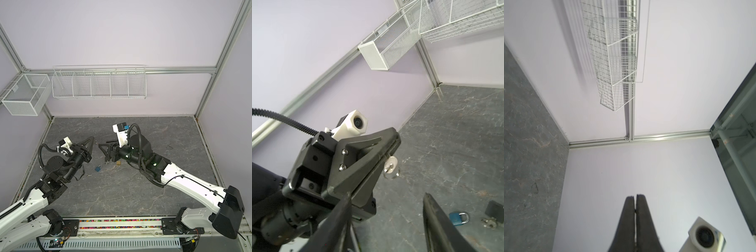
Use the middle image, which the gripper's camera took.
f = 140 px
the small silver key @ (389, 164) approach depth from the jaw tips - 0.04 metres
